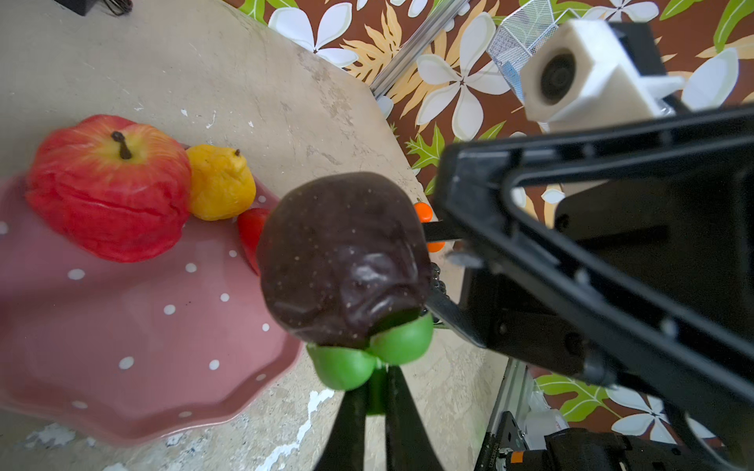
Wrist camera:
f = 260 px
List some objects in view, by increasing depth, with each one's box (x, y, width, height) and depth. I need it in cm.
1. red toy apple: [26, 115, 165, 147], 12.9 cm
2. pink polka dot plate: [0, 177, 302, 268], 17.6 cm
3. yellow toy fruit: [187, 144, 69, 77], 19.8 cm
4. red toy tomato: [237, 208, 33, 68], 22.0 cm

